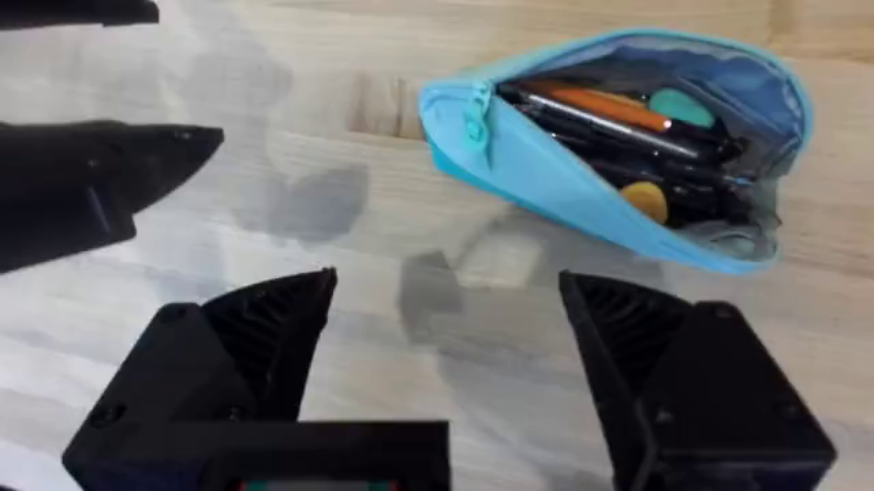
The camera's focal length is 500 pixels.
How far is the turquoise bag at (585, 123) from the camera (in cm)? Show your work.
Real size ≈ 21.8 cm
Opposite edges: (427, 86), (787, 171)
Size in pixels = √((787 − 427)² + (171 − 86)²) = 370 px
Depth = focal length × real size / size in pixels = 500 × 21.8 / 370 = 29.5 cm
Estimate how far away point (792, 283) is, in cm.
33.3
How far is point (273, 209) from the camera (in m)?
0.41
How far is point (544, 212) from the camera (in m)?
0.34
